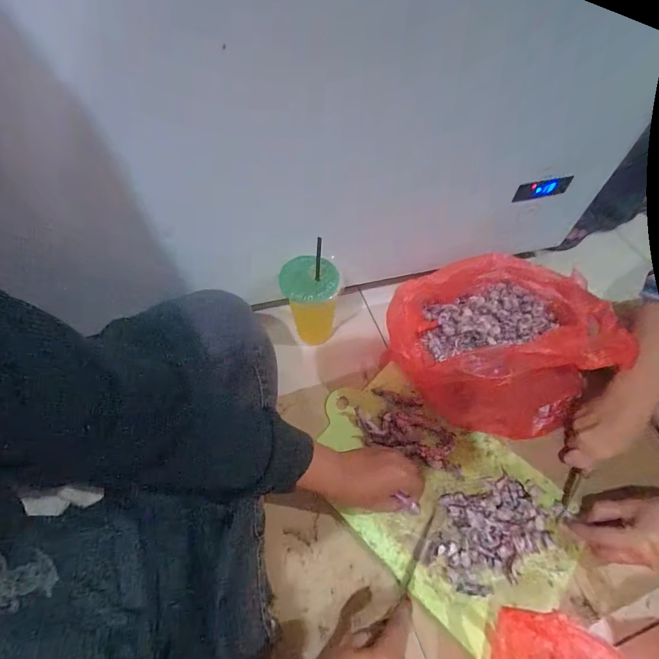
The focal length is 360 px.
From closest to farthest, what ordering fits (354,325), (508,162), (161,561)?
(161,561) → (508,162) → (354,325)

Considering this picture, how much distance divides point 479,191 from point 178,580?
0.63 metres

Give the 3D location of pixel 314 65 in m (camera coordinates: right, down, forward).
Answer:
(-0.009, -0.161, 0.218)

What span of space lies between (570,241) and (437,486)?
0.64m

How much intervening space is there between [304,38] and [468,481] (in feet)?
1.76

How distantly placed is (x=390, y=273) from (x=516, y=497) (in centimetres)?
40.4

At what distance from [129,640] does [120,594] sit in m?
0.04

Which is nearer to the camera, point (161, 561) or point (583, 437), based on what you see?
point (161, 561)

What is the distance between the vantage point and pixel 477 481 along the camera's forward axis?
514 mm

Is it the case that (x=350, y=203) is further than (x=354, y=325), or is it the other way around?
(x=354, y=325)

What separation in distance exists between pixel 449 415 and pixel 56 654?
1.488 ft

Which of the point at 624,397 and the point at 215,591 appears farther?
the point at 624,397

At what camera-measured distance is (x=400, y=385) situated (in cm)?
57.1

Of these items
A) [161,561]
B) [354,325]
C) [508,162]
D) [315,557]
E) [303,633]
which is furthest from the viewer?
[354,325]

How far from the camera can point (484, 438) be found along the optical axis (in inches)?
21.53

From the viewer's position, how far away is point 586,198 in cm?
63.9

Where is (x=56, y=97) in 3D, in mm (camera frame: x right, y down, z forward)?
(-251, -214, 331)

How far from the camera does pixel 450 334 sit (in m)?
0.56

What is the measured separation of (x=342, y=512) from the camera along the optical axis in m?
0.47

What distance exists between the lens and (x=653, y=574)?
1.523 feet

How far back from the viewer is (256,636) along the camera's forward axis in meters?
0.39

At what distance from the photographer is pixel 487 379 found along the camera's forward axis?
0.42 metres

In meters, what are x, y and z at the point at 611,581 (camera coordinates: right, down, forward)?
(0.366, 0.326, 0.465)
